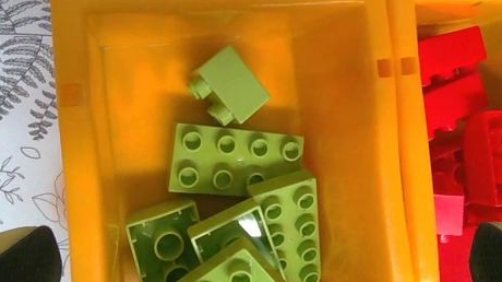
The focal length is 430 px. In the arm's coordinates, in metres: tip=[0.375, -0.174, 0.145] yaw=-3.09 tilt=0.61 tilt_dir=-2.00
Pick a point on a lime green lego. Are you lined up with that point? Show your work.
Lime green lego: pixel (224, 80)
Going straight down, the gripper lands at: (191, 183)
Gap right in the picture ~ 0.013 m
Gap up in the picture ~ 0.046 m
Picture right, in the arm's axes = (cos(yaw), sin(yaw)) = (cos(-3.09), sin(-3.09)) = (-0.999, -0.052)
Picture up, in the arm's axes = (-sin(yaw), cos(yaw)) = (0.052, -0.999)
Move = gap right * picture right + gap up * picture up = 0.013 * (-0.999, -0.052) + 0.046 * (0.052, -0.999) = (-0.011, -0.047) m
Goal = tip + move = (0.375, -0.174) + (-0.011, -0.047) = (0.364, -0.221) m
Length of the move = sqrt((-0.011)**2 + (-0.047)**2) = 0.048 m
Lined up (within 0.02 m)? 0.048 >= 0.02, so no
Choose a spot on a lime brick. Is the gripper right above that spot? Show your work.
Lime brick: pixel (216, 160)
Going straight down, the gripper lands at: (191, 183)
Gap right in the picture ~ 0.012 m
Gap up in the picture ~ 0.009 m
Picture right, in the arm's axes = (cos(yaw), sin(yaw)) = (cos(-3.09), sin(-3.09)) = (-0.999, -0.052)
Picture up, in the arm's axes = (-sin(yaw), cos(yaw)) = (0.052, -0.999)
Move = gap right * picture right + gap up * picture up = 0.012 * (-0.999, -0.052) + 0.009 * (0.052, -0.999) = (-0.012, -0.010) m
Goal = tip + move = (0.375, -0.174) + (-0.012, -0.010) = (0.363, -0.184) m
Length of the move = sqrt((-0.012)**2 + (-0.010)**2) = 0.016 m
Lined up (within 0.02 m)? 0.016 < 0.02, so yes
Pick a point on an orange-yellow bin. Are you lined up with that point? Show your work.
Orange-yellow bin: pixel (313, 39)
Going straight down, the gripper lands at: (191, 183)
Gap right in the picture ~ 0.059 m
Gap up in the picture ~ 0.067 m
Picture right, in the arm's axes = (cos(yaw), sin(yaw)) = (cos(-3.09), sin(-3.09)) = (-0.999, -0.052)
Picture up, in the arm's axes = (-sin(yaw), cos(yaw)) = (0.052, -0.999)
Move = gap right * picture right + gap up * picture up = 0.059 * (-0.999, -0.052) + 0.067 * (0.052, -0.999) = (-0.055, -0.070) m
Goal = tip + move = (0.375, -0.174) + (-0.055, -0.070) = (0.320, -0.244) m
Length of the move = sqrt((-0.055)**2 + (-0.070)**2) = 0.089 m
Lined up (within 0.02 m)? 0.089 >= 0.02, so no
